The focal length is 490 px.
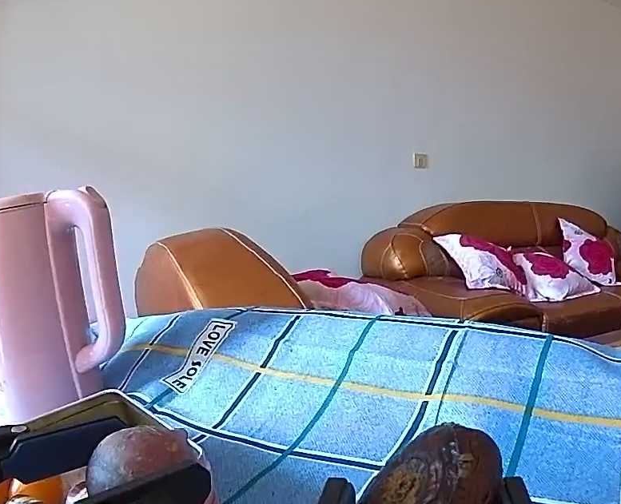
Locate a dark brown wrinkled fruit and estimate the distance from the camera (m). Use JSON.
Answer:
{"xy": [428, 500], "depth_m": 0.094}

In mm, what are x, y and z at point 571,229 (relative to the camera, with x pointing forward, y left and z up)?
(2784, -1608, 198)

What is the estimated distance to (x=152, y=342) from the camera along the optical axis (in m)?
0.510

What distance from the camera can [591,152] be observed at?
3.299 metres

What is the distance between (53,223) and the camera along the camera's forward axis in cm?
41.1

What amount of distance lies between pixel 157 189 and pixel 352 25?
1348mm

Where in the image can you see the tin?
(110, 410)

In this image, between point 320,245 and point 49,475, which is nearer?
point 49,475

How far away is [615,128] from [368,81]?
225.8cm

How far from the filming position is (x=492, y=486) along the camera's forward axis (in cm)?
9.6

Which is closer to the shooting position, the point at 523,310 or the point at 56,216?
the point at 56,216

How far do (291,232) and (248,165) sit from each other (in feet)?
1.345

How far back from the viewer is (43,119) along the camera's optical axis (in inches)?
80.25

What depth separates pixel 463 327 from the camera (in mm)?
387

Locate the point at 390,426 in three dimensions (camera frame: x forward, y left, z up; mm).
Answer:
(330, -55, -124)

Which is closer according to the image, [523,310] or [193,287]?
[193,287]

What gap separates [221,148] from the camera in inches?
93.51

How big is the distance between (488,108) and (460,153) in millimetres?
399

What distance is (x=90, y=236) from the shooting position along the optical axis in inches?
16.00
